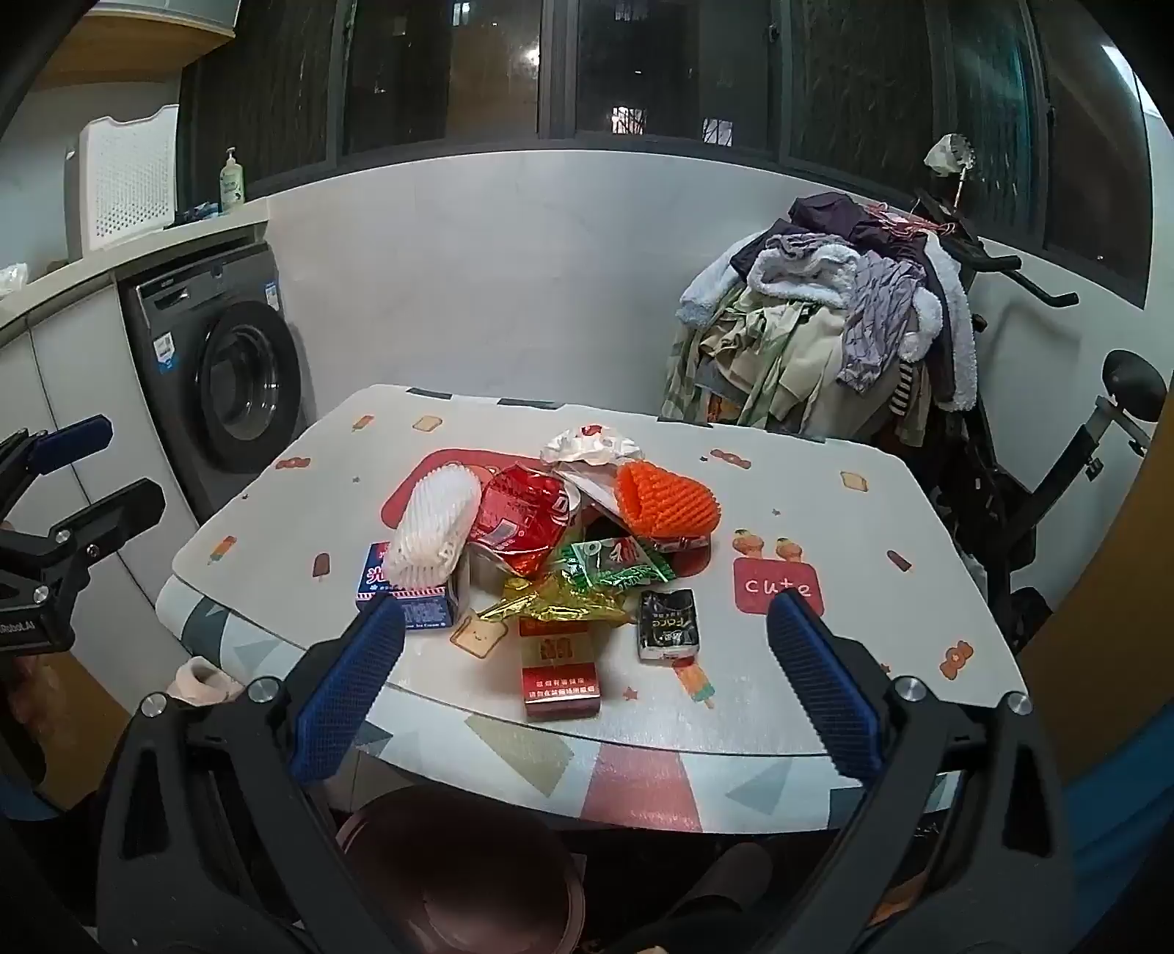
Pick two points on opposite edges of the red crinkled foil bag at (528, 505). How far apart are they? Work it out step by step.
True size ≈ 8.7 cm
Endpoints: (494, 552), (550, 475)
Size in the image = √((550 - 494)² + (552 - 475)²) = 95 px
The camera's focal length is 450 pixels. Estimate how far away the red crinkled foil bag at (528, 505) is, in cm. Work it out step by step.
Depth = focal length × true size / size in the image = 450 × 8.7 / 95 = 41.2 cm
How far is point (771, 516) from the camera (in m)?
0.508
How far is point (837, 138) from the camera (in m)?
1.113
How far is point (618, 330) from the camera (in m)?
1.306
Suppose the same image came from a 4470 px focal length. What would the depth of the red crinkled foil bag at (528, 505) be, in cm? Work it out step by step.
Depth = focal length × true size / size in the image = 4470 × 8.7 / 95 = 409.4 cm
